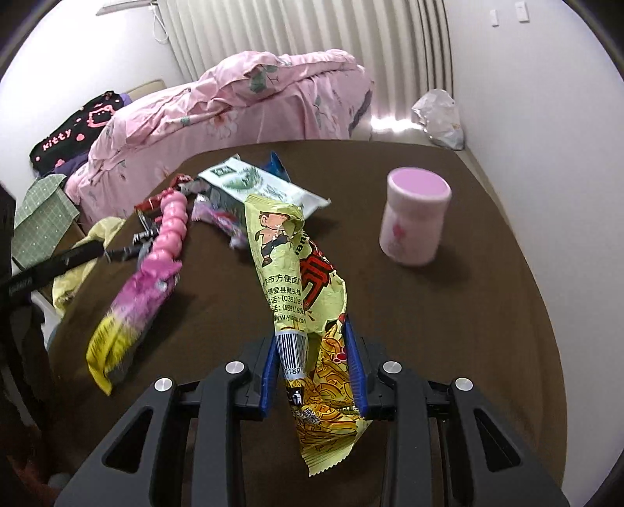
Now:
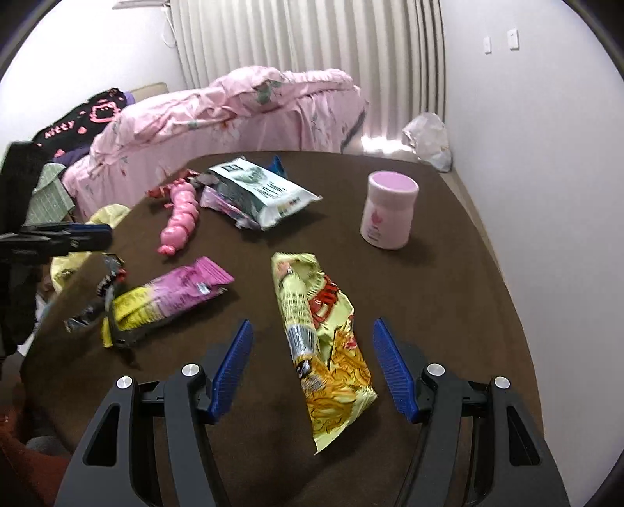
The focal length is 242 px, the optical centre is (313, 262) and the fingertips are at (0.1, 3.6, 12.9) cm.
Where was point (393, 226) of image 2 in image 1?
[419, 239]
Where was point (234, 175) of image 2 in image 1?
[224, 180]
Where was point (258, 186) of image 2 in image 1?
[254, 191]
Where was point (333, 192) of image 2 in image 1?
[343, 192]
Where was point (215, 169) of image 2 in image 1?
[204, 175]
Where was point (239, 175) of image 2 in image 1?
[230, 180]
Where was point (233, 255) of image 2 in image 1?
[228, 280]
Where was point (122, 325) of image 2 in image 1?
[111, 359]
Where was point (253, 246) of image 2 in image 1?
[251, 269]
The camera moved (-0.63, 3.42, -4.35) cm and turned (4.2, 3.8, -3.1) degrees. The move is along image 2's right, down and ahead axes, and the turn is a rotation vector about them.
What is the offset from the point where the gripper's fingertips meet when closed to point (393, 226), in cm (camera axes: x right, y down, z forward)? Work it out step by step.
Same point in image 1: (419, 239)
Lens distortion: small
With the camera's turn undone = (419, 239) rotated by (-4.2, -3.8, 3.1) degrees = (401, 262)
Parallax in y = 262 - 226 = 36 px
Pixels from centre = 262 - 262 = 0 px
Depth = (focal length * move down - pixels from centre * move ahead) / parallax = (242 * 3.42 - 0 * (-4.35)) / 36 = (827.64 - 0) / 36 = 827.64 / 36 = 23.0 cm
Right of the camera ≈ 8.0 cm
Down from the camera ≈ -3.6 cm
Offset = (right, down, depth) - fingertips = (8.0, -3.6, 23.0) - (0.1, 3.6, 12.9) = (7.9, -7.2, 10.1) cm
Between the fingers? no
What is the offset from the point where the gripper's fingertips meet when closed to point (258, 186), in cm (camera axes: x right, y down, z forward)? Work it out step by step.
Same point in image 1: (254, 191)
Lens distortion: too large to triangulate
Depth by eye ≈ 27.0 cm
Right of the camera ≈ -6.4 cm
Down from the camera ≈ -9.0 cm
Offset = (right, down, depth) - fingertips = (-6.4, -9.0, 27.0) - (0.1, 3.6, 12.9) = (-6.5, -12.6, 14.1) cm
Between the fingers? no
